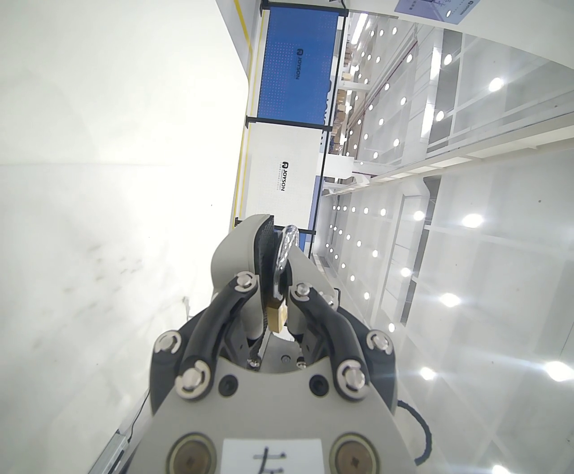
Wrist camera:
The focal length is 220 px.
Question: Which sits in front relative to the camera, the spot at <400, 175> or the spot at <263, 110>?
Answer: spot at <263, 110>

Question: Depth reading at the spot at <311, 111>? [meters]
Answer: 2.84

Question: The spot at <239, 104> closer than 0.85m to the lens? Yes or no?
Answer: Yes.

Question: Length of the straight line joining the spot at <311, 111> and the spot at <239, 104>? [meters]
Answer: 2.77

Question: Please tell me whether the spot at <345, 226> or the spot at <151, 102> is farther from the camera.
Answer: spot at <345, 226>

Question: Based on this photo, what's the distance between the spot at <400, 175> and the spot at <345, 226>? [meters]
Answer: 2.95

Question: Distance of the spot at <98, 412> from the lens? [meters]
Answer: 0.21

